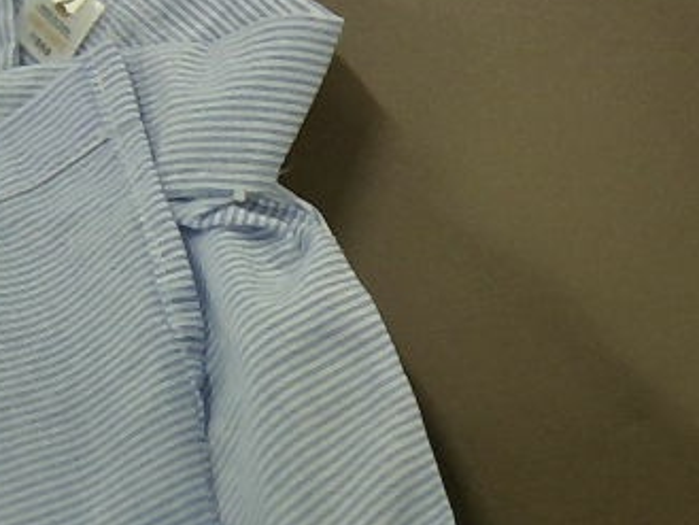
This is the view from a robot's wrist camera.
Question: What depth would a depth sensor at the camera report for the spot at pixel [666, 162]?
A. 228 mm
B. 494 mm
C. 105 mm
Answer: A

Question: Give me the depth of the spot at pixel [515, 156].
A. 239 mm
B. 83 mm
C. 141 mm
D. 49 mm
Answer: A

Question: Estimate the camera's range to the spot at pixel [349, 504].
A. 179 mm
B. 316 mm
C. 558 mm
Answer: A

Question: how much further back is the spot at pixel [502, 330] compared to the spot at pixel [370, 496]
A. 51 mm
B. 22 mm
C. 33 mm
D. 14 mm
Answer: A

Question: What's the z-distance of the spot at pixel [77, 141] from the camera?
A. 227 mm
B. 160 mm
Answer: A

Question: what depth is the spot at pixel [281, 489] at
A. 181 mm
B. 125 mm
Answer: A

Question: The spot at pixel [349, 504] and the spot at pixel [370, 496]: distance in mm?
Answer: 4 mm.

